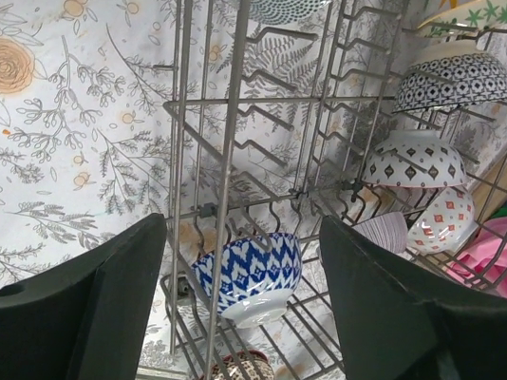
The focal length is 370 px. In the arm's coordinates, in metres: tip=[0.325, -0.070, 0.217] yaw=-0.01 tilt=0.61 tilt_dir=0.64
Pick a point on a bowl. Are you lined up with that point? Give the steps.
Bowl: at (478, 78)
Going straight down, the gripper lands at: (122, 82)
Offset right in the image ≈ 0.284 m
Offset up in the image ≈ -0.001 m
Image right, in the arm's axes = (cos(yaw), sin(yaw)) = (cos(-0.01), sin(-0.01)) = (1.000, -0.010)
Image up, in the arm's axes = (-sin(yaw), cos(yaw)) = (0.010, 1.000)
Move = offset right · image right + offset up · image up = 0.284 · (1.000, -0.010) + (-0.001) · (0.010, 1.000) = (0.284, -0.004) m
Target = tip + move = (0.325, -0.070) + (0.284, -0.004) = (0.609, -0.074) m
Distance to move = √(0.284² + (-0.004)²) = 0.284 m
Lined up (within 0.02 m)? 0.284 ≥ 0.02, so no
